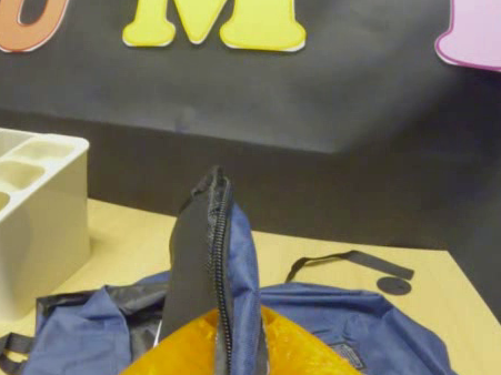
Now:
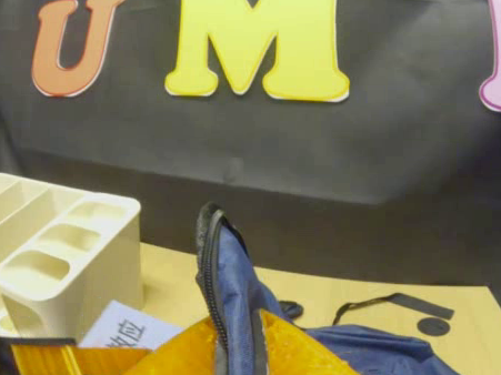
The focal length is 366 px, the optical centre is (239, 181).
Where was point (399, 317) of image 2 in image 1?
[357, 275]
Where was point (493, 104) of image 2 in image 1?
[448, 57]
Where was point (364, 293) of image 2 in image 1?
[320, 249]
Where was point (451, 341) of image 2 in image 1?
[414, 301]
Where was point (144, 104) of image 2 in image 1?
[100, 55]
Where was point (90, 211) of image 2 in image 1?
[37, 150]
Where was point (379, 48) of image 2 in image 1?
[337, 3]
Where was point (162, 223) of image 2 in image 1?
[117, 174]
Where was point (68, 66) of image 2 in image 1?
[28, 22]
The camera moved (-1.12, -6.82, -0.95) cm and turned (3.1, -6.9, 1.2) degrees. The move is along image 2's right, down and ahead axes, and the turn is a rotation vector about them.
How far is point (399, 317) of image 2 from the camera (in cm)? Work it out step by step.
Same point in image 1: (357, 275)
Lens distortion: too large to triangulate
Estimated depth ~ 51.3 cm
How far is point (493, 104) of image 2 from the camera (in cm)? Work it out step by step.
Same point in image 1: (448, 57)
Lens distortion: too large to triangulate
Estimated depth ~ 48.2 cm
